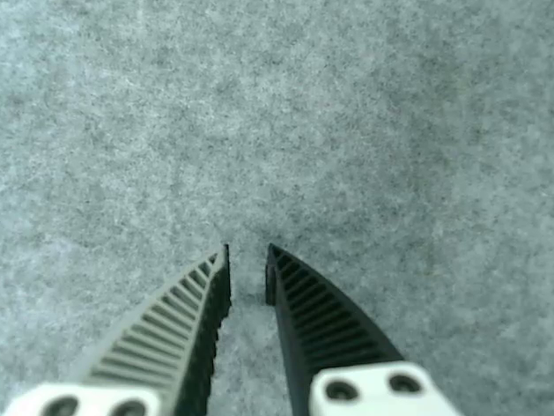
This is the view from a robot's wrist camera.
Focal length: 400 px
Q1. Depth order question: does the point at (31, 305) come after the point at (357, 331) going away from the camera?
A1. yep

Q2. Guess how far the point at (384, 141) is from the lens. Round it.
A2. 15 centimetres

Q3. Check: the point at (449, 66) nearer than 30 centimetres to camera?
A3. yep

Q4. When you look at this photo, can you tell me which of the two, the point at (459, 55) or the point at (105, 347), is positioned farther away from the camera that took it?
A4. the point at (459, 55)

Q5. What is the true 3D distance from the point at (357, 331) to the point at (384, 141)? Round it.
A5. 8 centimetres

